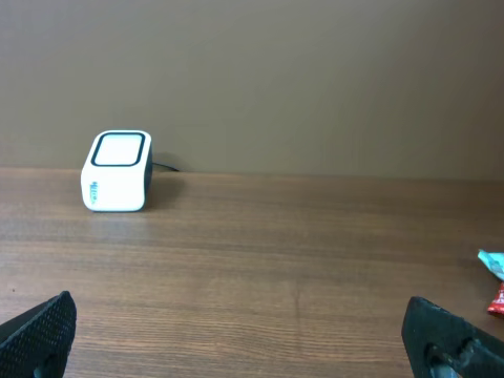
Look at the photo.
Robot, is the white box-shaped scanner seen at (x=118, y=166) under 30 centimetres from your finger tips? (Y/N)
N
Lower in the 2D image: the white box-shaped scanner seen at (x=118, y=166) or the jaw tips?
the jaw tips
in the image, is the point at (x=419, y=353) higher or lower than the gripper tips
lower
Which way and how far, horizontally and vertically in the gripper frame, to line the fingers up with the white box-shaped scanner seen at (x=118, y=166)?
17.8 centimetres to the left, 10.4 centimetres down
